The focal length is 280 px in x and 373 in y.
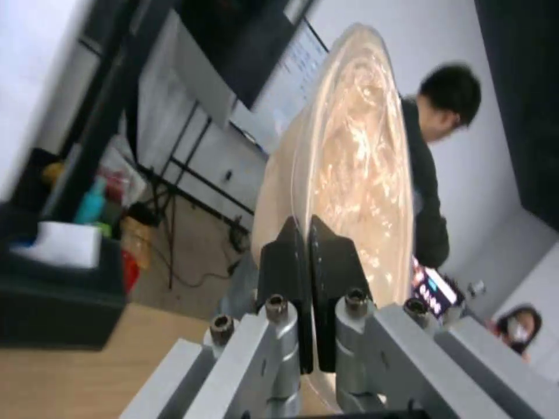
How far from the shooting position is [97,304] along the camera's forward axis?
1.399 ft

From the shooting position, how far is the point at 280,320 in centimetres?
9.7

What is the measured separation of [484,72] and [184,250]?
3.501 meters

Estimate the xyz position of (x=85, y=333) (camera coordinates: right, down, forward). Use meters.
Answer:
(-0.299, 0.142, 0.439)

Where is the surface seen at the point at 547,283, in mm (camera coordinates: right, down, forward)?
(3704, 733, 3859)

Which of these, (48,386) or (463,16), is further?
(463,16)

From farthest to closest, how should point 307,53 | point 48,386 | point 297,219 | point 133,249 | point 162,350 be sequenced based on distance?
point 307,53 > point 133,249 > point 162,350 > point 48,386 > point 297,219

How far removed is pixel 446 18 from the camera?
108.02 inches

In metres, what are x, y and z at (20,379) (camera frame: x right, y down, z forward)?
(-0.338, 0.165, 0.372)

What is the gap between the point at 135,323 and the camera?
1.773ft

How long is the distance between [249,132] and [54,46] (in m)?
2.238

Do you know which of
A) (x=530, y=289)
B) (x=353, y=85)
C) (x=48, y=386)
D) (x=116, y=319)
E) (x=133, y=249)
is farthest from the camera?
(x=530, y=289)

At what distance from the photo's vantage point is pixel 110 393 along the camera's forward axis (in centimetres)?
43.4

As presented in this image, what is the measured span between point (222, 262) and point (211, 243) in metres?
0.174

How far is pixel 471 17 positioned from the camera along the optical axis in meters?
2.840

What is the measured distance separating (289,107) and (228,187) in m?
0.842

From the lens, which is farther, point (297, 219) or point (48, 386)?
point (48, 386)

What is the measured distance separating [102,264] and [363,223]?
418 mm

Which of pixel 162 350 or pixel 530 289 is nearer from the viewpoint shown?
pixel 162 350

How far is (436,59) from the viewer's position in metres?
2.887

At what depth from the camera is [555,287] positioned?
3.797 metres

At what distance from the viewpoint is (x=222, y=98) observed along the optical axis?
1.508m

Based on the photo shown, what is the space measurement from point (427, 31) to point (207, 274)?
8.741 feet
